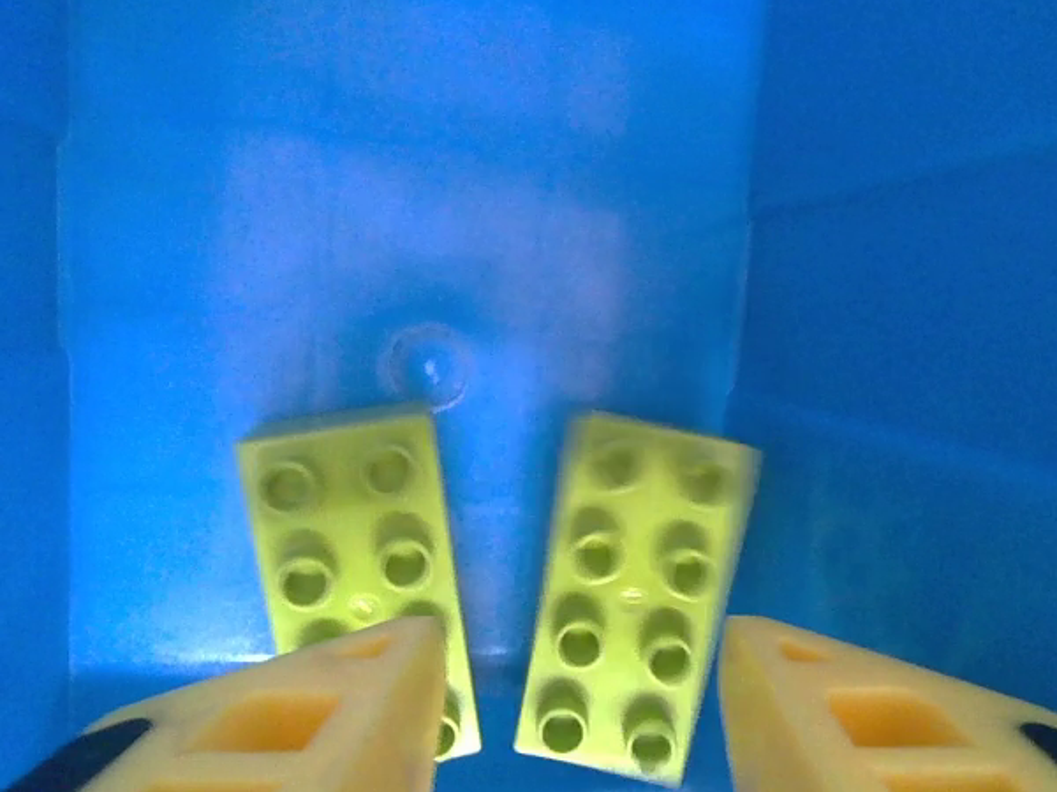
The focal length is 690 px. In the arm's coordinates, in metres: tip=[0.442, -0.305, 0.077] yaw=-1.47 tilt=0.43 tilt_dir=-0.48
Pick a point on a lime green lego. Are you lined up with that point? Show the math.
Lime green lego: pixel (652, 498)
Going straight down, the gripper lands at: (540, 577)
Offset right in the picture ~ 0.021 m
Offset up in the picture ~ 0.014 m
Picture right, in the arm's axes = (cos(yaw), sin(yaw)) = (cos(-1.47), sin(-1.47)) = (0.101, -0.995)
Picture up, in the arm's axes = (-sin(yaw), cos(yaw)) = (0.995, 0.101)
Move = offset right * picture right + offset up * picture up = 0.021 * (0.101, -0.995) + 0.014 * (0.995, 0.101) = (0.016, -0.019) m
Target = tip + move = (0.442, -0.305) + (0.016, -0.019) = (0.458, -0.324) m
Distance to move = sqrt(0.016**2 + (-0.019)**2) = 0.025 m
Lined up (within 0.02 m)? 0.025 >= 0.02, so no
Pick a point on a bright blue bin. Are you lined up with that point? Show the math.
Bright blue bin: pixel (800, 213)
Going straight down, the gripper lands at: (540, 577)
Offset right in the picture ~ 0.048 m
Offset up in the picture ~ 0.065 m
Picture right, in the arm's axes = (cos(yaw), sin(yaw)) = (cos(-1.47), sin(-1.47)) = (0.101, -0.995)
Picture up, in the arm's axes = (-sin(yaw), cos(yaw)) = (0.995, 0.101)
Move = offset right * picture right + offset up * picture up = 0.048 * (0.101, -0.995) + 0.065 * (0.995, 0.101) = (0.070, -0.041) m
Target = tip + move = (0.442, -0.305) + (0.070, -0.041) = (0.512, -0.346) m
Distance to move = sqrt(0.070**2 + (-0.041)**2) = 0.081 m
Lined up (within 0.02 m)? 0.081 >= 0.02, so no
